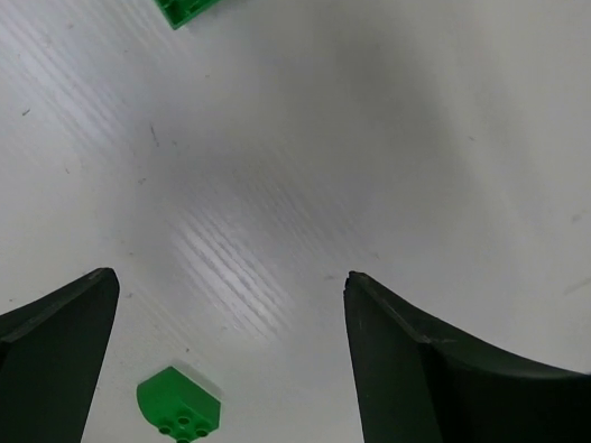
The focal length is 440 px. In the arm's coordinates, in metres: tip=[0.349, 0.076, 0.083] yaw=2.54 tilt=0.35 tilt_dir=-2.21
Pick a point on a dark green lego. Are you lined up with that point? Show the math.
Dark green lego: pixel (185, 413)
Going straight down, the gripper lands at: (227, 192)
Gap right in the picture ~ -0.028 m
Gap up in the picture ~ -0.142 m
Picture right, in the arm's axes = (cos(yaw), sin(yaw)) = (cos(2.54), sin(2.54)) = (-0.824, 0.566)
Picture up, in the arm's axes = (-sin(yaw), cos(yaw)) = (-0.566, -0.824)
Move = gap right * picture right + gap up * picture up = -0.028 * (-0.824, 0.566) + (-0.142) * (-0.566, -0.824) = (0.103, 0.101) m
Target = tip + move = (0.349, 0.076) + (0.103, 0.101) = (0.452, 0.177) m
Distance to move = sqrt(0.103**2 + 0.101**2) = 0.144 m
Lined up (within 0.02 m)? 0.144 >= 0.02, so no
